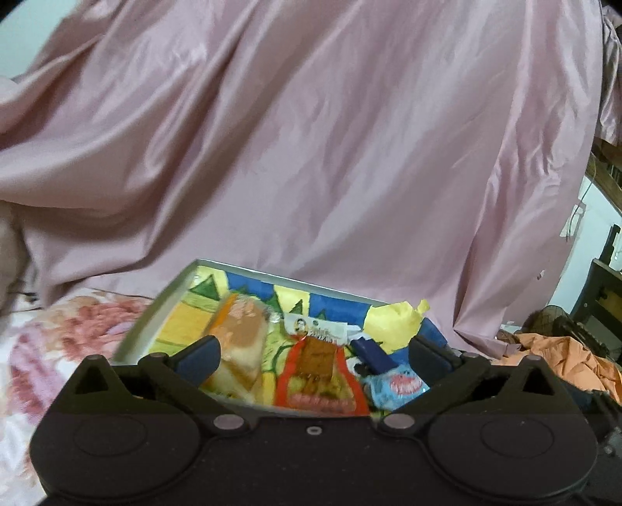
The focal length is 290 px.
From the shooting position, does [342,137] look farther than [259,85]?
Yes

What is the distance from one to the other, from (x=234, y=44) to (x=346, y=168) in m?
0.252

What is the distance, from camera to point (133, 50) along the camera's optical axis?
0.264m

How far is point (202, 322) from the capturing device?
31.4cm

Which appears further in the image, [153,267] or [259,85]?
[153,267]

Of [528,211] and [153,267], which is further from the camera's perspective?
[528,211]

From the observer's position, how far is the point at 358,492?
41 millimetres

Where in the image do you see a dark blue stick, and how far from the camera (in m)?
(370,351), 0.334 m

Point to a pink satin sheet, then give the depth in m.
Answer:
[311,137], 0.437 m

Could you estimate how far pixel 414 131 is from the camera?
393 millimetres

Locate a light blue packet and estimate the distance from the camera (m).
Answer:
(395, 383), 0.263 m

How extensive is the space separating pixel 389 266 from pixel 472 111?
1.048 feet

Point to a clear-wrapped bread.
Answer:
(240, 338)

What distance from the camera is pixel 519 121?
46.7cm

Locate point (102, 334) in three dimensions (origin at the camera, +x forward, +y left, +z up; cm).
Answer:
(22.9, 21.2, -6.6)

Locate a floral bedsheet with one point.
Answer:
(59, 343)

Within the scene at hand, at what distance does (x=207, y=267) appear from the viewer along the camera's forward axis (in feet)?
1.311

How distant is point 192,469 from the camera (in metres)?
0.044

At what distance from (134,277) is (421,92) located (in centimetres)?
50.9

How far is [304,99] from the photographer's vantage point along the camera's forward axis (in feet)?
1.386

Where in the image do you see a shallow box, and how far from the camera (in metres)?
(162, 296), 0.279 metres

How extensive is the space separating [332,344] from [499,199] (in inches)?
19.26

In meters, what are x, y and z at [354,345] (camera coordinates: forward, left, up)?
(0.344, -0.048, -0.093)
